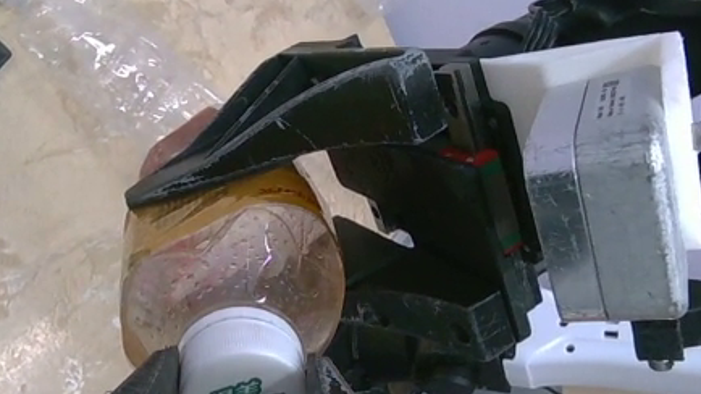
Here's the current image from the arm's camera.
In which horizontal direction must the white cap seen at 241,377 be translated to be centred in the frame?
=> Right
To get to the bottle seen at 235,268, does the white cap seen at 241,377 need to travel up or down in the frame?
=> Up
